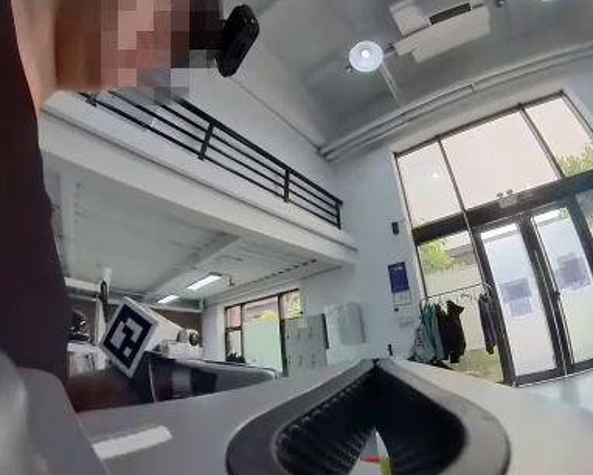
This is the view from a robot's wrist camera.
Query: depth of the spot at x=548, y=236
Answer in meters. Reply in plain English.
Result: The camera is 1.93 m from the spot at x=548, y=236.
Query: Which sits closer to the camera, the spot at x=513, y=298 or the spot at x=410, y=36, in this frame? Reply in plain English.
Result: The spot at x=513, y=298, it seems.
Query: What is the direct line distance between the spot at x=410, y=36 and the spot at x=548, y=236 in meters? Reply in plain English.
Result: Around 3.61 m.
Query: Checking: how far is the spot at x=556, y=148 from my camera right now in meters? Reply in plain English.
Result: It's 2.01 m away.
